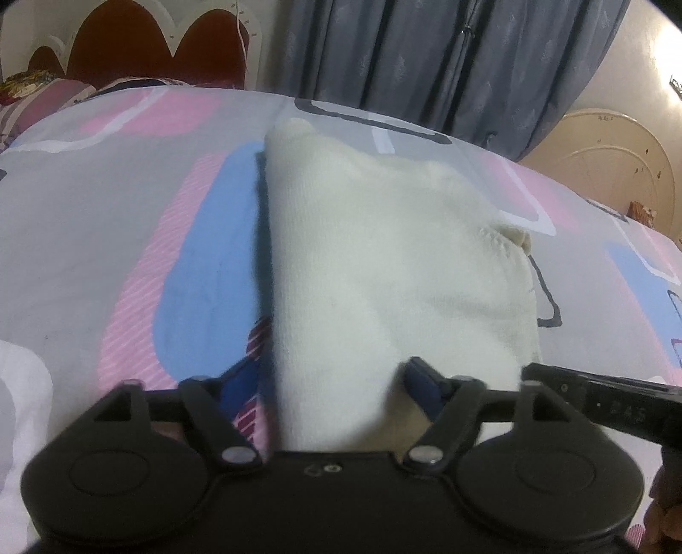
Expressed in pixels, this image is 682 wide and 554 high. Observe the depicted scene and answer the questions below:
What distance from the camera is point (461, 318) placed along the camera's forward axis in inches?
6.50

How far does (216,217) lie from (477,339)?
0.626ft

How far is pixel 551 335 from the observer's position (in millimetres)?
217

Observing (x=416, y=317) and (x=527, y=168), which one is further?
(x=527, y=168)

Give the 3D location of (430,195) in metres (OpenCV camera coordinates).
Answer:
(0.076, -0.070, 0.226)

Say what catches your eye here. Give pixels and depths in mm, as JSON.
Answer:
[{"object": "patterned bedsheet", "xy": [128, 213], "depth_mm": 197}]

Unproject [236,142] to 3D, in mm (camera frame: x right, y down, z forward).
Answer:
(-97, -150, 296)

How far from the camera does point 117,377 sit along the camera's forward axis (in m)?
0.128

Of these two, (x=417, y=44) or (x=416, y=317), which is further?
(x=417, y=44)

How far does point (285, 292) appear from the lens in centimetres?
14.8

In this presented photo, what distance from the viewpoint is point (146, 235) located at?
0.189 metres

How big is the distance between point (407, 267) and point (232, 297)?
0.101 m

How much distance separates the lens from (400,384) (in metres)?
0.134

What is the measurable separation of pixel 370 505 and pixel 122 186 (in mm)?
273

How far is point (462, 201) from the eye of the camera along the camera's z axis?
9.05 inches

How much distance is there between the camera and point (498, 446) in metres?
0.057

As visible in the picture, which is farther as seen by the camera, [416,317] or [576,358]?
[576,358]

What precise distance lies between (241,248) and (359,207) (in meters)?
0.081
